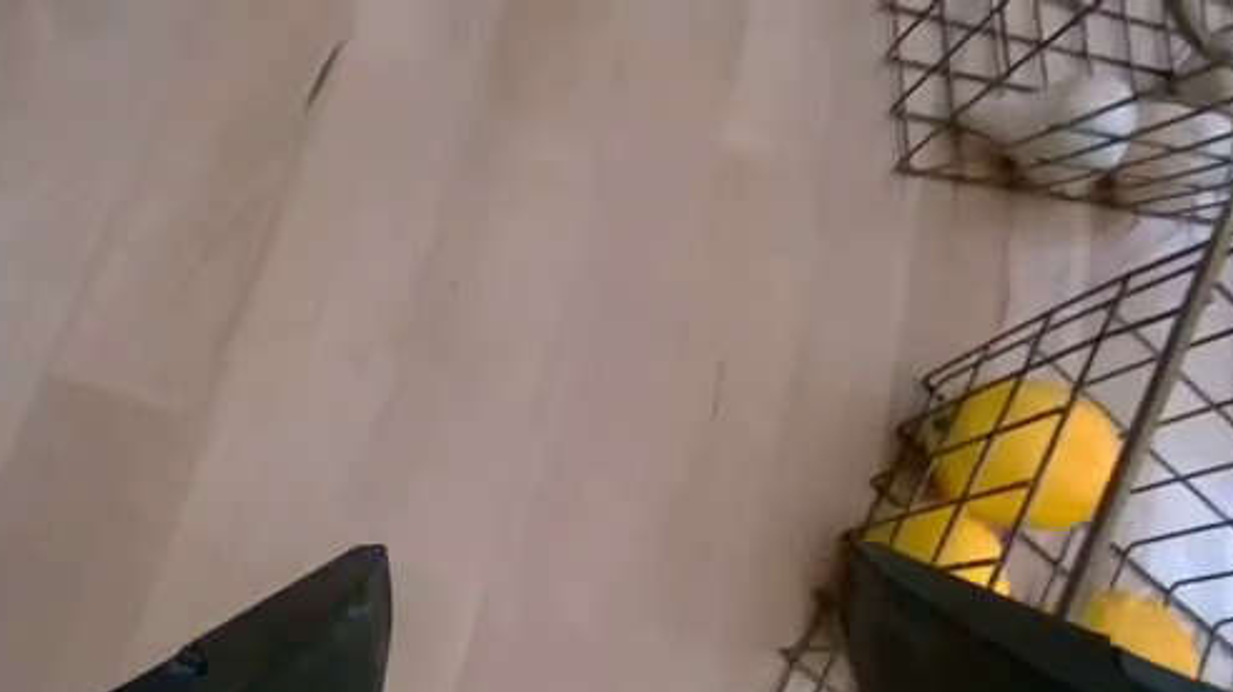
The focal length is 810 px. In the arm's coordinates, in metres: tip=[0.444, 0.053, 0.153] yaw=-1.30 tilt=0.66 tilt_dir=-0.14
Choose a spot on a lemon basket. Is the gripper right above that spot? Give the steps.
Lemon basket: at (1171, 515)
Spot straight below the gripper: (416, 619)
Offset right in the image ≈ 0.335 m
Offset up in the image ≈ 0.048 m
Image right, in the arm's axes = (cos(yaw), sin(yaw)) = (cos(-1.30), sin(-1.30)) = (0.267, -0.964)
Image up, in the arm's axes = (-sin(yaw), cos(yaw)) = (0.964, 0.267)
Move = offset right × image right + offset up × image up = 0.335 × (0.267, -0.964) + 0.048 × (0.964, 0.267) = (0.136, -0.310) m
Target = tip + move = (0.444, 0.053) + (0.136, -0.310) = (0.580, -0.257) m
Distance to move = √(0.136² + (-0.310)²) = 0.339 m
Lined up (within 0.02 m)? 0.339 ≥ 0.02, so no
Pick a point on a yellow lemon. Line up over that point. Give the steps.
Yellow lemon: at (1071, 485)
Spot straight below the gripper: (416, 619)
Offset right in the image ≈ 0.218 m
Offset up in the image ≈ 0.045 m
Image right, in the arm's axes = (cos(yaw), sin(yaw)) = (cos(-1.30), sin(-1.30)) = (0.267, -0.964)
Image up, in the arm's axes = (-sin(yaw), cos(yaw)) = (0.964, 0.267)
Move = offset right × image right + offset up × image up = 0.218 × (0.267, -0.964) + 0.045 × (0.964, 0.267) = (0.102, -0.198) m
Target = tip + move = (0.444, 0.053) + (0.102, -0.198) = (0.546, -0.145) m
Distance to move = √(0.102² + (-0.198)²) = 0.223 m
Lined up before moving (within 0.02 m)? 0.223 ≥ 0.02, so no
